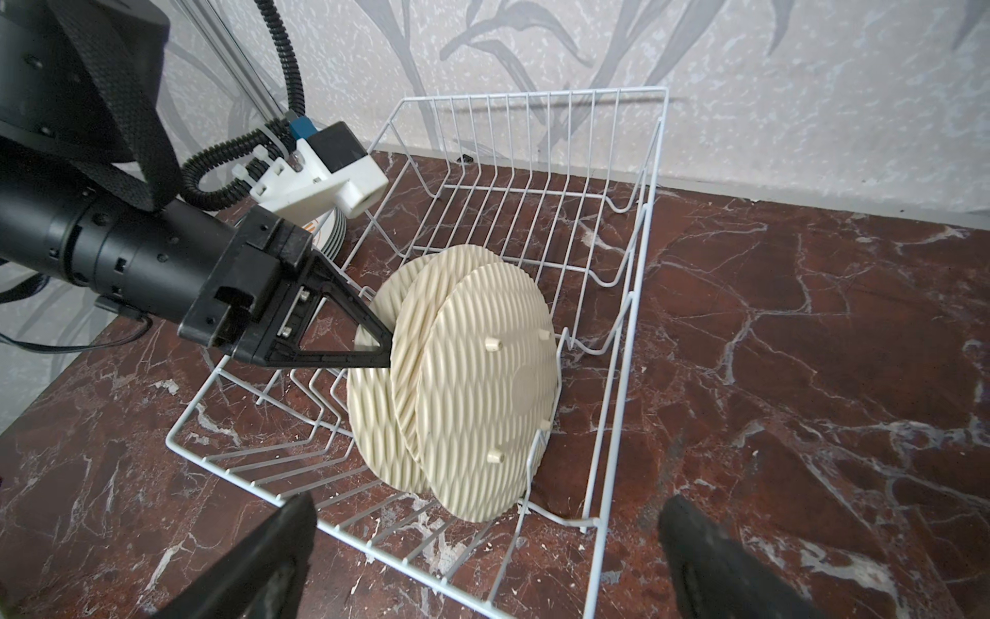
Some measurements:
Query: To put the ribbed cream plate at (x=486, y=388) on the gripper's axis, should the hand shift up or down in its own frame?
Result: It's down in the gripper's frame.
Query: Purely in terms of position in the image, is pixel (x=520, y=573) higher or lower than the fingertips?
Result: Pixel (x=520, y=573) is lower in the image.
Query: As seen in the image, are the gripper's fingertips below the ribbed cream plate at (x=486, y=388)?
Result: Yes.
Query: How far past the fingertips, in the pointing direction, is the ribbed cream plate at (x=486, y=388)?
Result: Something like 4.8 inches.
